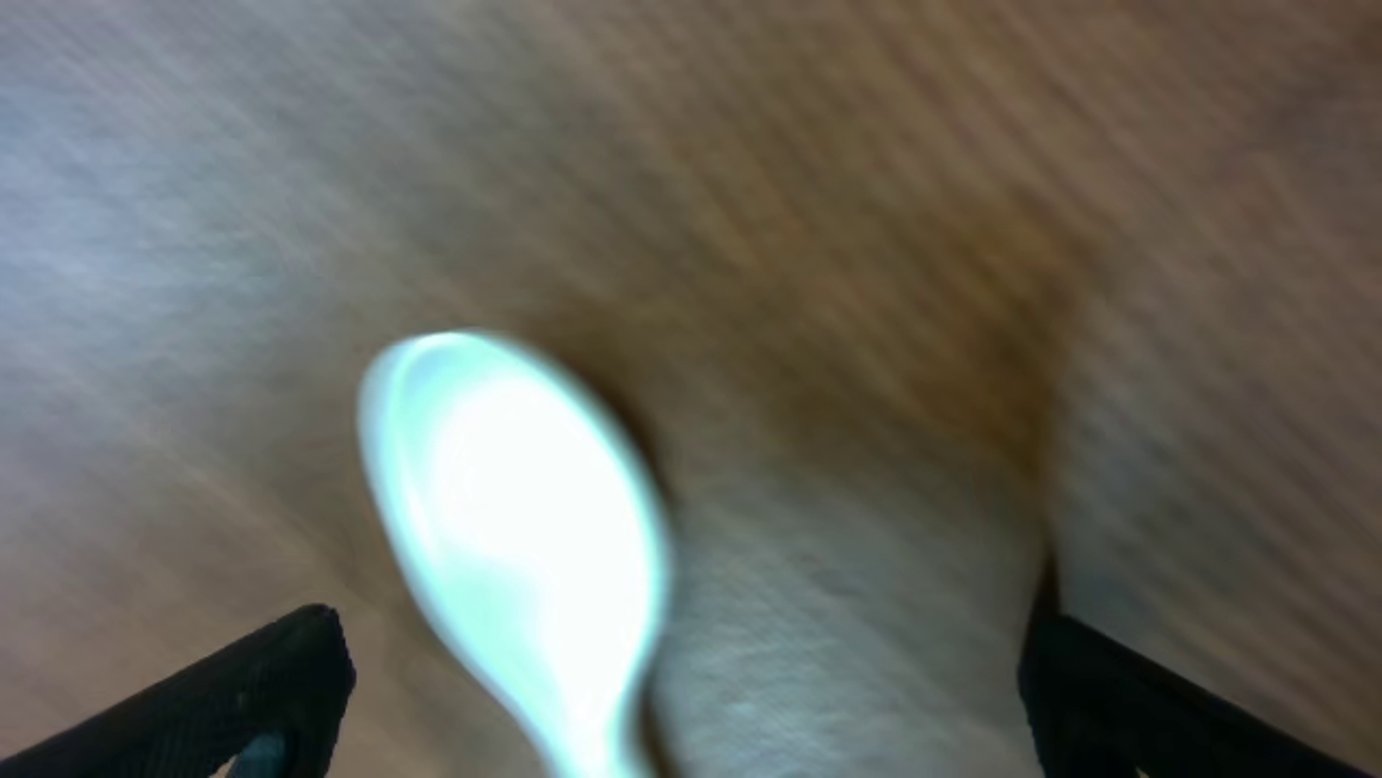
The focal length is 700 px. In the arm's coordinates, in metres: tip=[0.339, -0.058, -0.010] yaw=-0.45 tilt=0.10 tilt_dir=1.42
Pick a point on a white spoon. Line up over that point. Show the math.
White spoon: pixel (515, 495)
Where the gripper would land: (684, 617)
Offset right in the image ≈ -0.023 m
Offset up in the image ≈ 0.019 m
Image right, in the arm's axes = (cos(yaw), sin(yaw)) = (cos(-0.45), sin(-0.45)) = (0.900, -0.435)
Image up, in the arm's axes = (-sin(yaw), cos(yaw)) = (0.435, 0.900)
Move = offset right × image right + offset up × image up = -0.023 × (0.900, -0.435) + 0.019 × (0.435, 0.900) = (-0.012, 0.027) m
New position = tip + move = (0.339, -0.058) + (-0.012, 0.027) = (0.327, -0.031) m
Length of the move = √((-0.012)² + 0.027²) = 0.030 m
Lined up already (within 0.02 m)? 0.030 ≥ 0.02, so no
